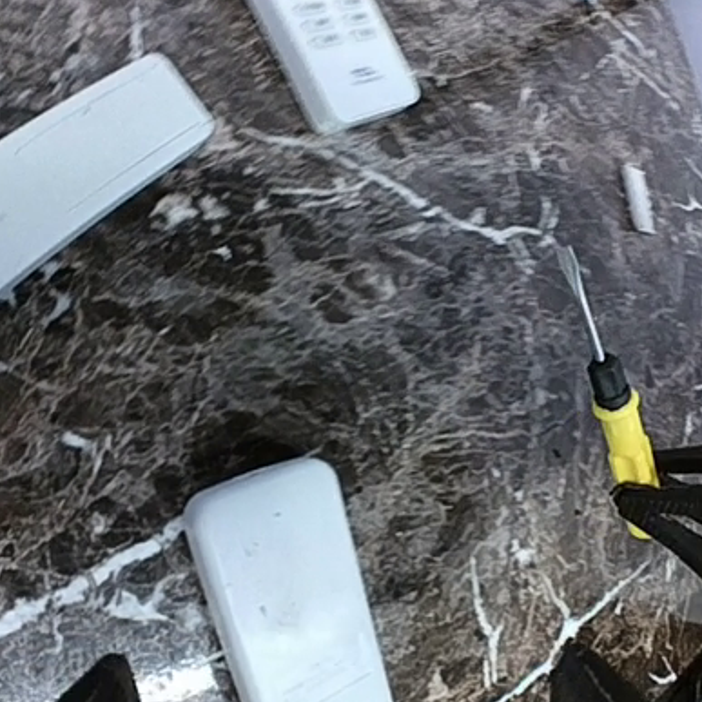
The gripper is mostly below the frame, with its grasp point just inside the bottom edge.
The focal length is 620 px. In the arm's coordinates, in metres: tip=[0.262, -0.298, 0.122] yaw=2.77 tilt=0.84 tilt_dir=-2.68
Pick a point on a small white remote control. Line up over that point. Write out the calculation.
Small white remote control: pixel (278, 574)
Spot straight below the gripper: (134, 580)
Error right in the picture ≈ 0.041 m
Error up in the picture ≈ 0.001 m
Picture right, in the arm's axes = (cos(yaw), sin(yaw)) = (cos(2.77), sin(2.77)) = (-0.932, 0.363)
Picture up, in the arm's axes = (-sin(yaw), cos(yaw)) = (-0.363, -0.932)
Move = error right × picture right + error up × picture up = 0.041 × (-0.932, 0.363) + 0.001 × (-0.363, -0.932) = (-0.039, 0.014) m
Goal = tip + move = (0.262, -0.298) + (-0.039, 0.014) = (0.223, -0.284) m
Length of the move = √((-0.039)² + 0.014²) = 0.041 m
Already lined up (within 0.02 m)? 0.041 ≥ 0.02, so no
